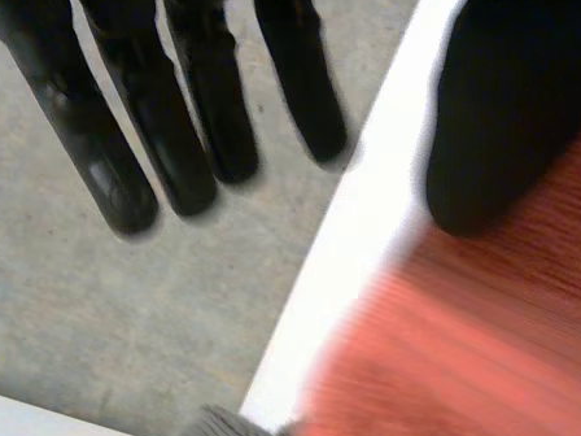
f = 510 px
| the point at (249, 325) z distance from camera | 52.6 centimeters |
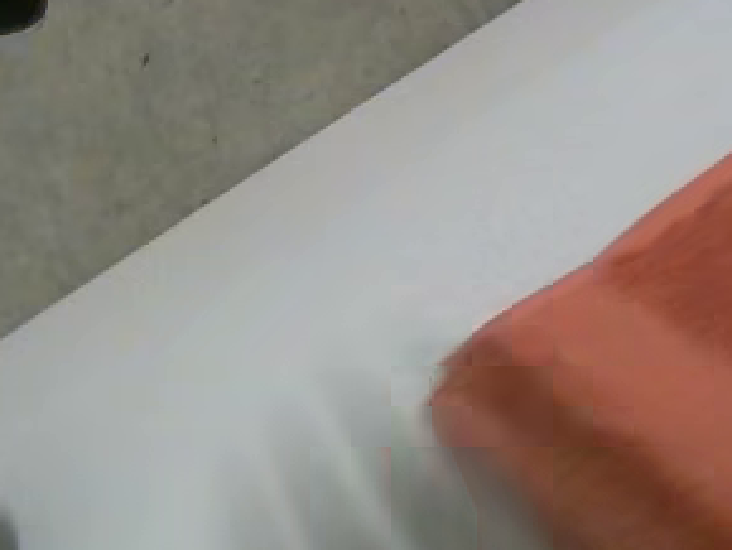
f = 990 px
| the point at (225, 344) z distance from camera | 43.1 centimeters |
